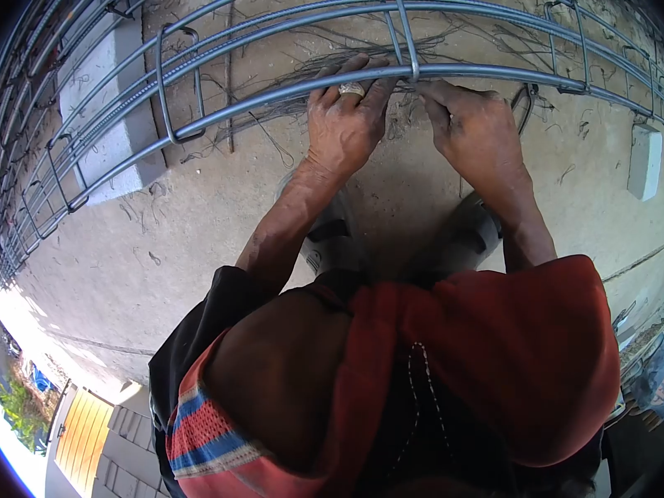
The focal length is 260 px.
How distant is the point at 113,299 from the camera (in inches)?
23.59

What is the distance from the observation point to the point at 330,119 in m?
0.202

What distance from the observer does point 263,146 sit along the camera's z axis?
355mm

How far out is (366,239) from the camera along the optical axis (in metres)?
0.446

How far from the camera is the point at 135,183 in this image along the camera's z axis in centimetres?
29.9

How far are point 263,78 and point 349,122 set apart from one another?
0.650ft

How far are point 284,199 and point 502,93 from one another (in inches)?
14.51

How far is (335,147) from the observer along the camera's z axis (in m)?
0.225

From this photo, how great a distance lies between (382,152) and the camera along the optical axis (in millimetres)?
357

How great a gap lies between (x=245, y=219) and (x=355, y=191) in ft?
0.642

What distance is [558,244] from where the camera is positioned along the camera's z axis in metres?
0.436

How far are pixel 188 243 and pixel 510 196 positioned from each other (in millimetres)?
530

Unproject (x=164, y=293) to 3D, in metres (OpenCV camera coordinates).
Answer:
(-0.433, 0.114, 0.553)

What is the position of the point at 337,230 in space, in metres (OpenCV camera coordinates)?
(0.009, -0.027, 0.387)

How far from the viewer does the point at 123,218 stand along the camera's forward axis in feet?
1.382

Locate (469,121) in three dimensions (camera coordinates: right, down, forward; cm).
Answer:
(9.8, -9.2, 14.7)
